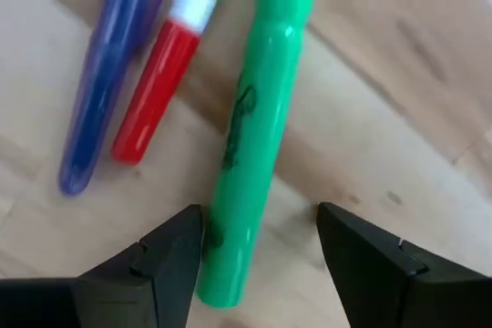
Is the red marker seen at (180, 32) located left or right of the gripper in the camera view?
left
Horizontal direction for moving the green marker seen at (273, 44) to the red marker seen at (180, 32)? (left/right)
left
